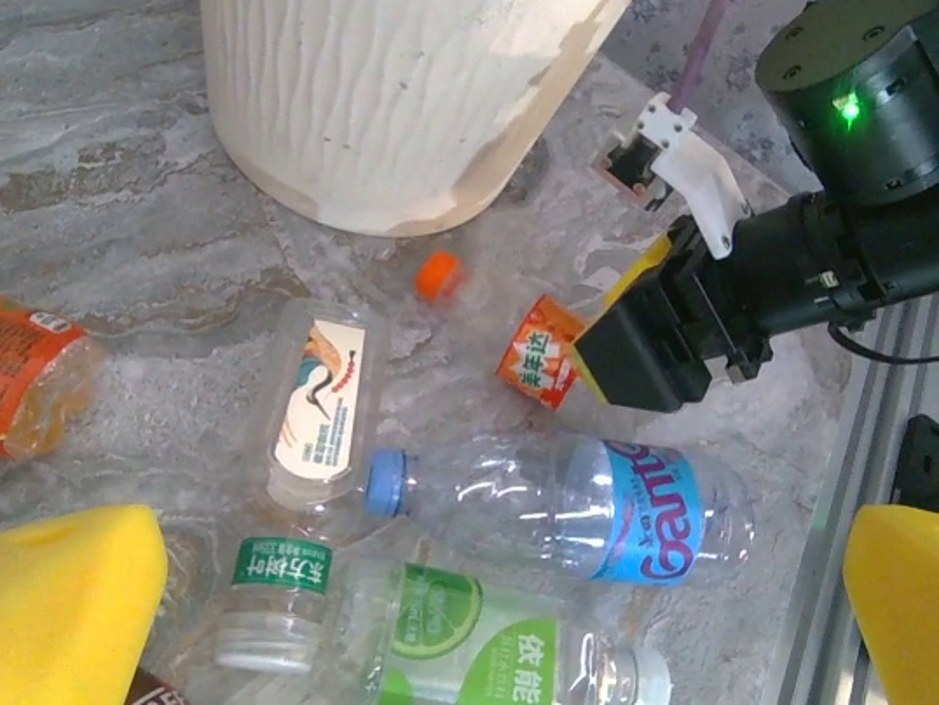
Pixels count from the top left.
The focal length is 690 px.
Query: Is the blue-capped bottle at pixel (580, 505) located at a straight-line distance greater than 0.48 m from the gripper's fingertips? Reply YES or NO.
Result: NO
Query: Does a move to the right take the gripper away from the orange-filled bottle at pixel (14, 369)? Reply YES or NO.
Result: YES
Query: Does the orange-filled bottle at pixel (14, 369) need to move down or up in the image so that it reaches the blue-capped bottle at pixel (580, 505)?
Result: Down
